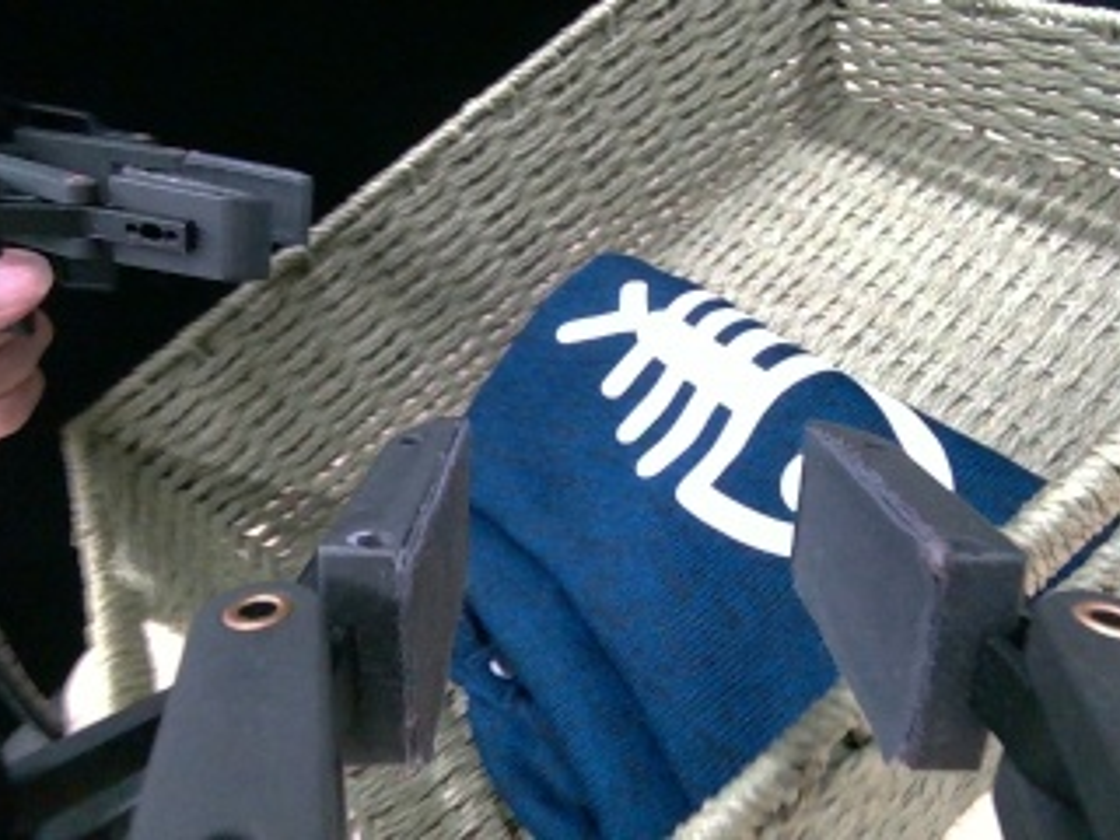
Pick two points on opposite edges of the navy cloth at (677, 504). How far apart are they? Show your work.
Real size ≈ 15.6 cm
Edges: (469, 702), (824, 365)
Apparent size = √((824 − 469)² + (702 − 365)²) = 489 px
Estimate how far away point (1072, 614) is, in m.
0.066
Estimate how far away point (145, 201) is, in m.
0.203
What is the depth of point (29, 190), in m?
0.194
